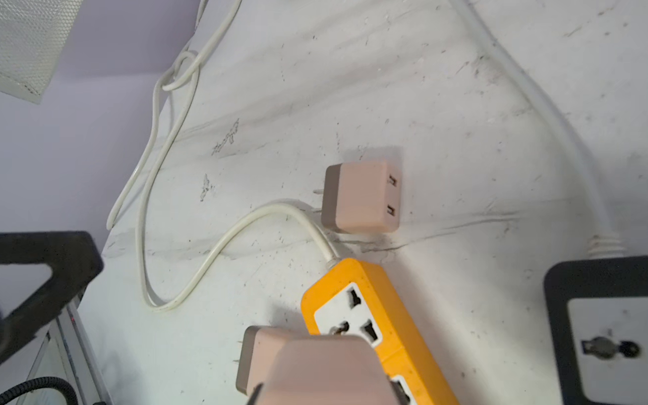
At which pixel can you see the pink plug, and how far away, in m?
(326,383), 0.060 m

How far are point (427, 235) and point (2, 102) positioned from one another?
1.668ft

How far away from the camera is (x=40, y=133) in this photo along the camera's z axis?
1.432 ft

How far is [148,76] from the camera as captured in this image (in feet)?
1.64

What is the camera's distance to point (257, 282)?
27.7 cm

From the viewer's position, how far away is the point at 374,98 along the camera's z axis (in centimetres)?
25.4

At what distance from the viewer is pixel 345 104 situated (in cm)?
26.9

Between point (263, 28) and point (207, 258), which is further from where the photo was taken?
point (263, 28)

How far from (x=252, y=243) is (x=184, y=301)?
0.10m

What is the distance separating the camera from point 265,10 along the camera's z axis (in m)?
0.37

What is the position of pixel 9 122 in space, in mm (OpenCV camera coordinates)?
(-389, -92, 414)

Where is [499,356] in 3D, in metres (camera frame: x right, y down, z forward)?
(0.087, 0.072, 0.166)

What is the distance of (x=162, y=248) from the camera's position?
377 millimetres

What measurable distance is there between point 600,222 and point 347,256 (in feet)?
0.45

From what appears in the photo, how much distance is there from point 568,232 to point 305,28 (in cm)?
27.1

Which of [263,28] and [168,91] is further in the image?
[168,91]

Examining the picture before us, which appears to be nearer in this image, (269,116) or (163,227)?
(269,116)

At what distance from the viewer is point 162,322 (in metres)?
0.34
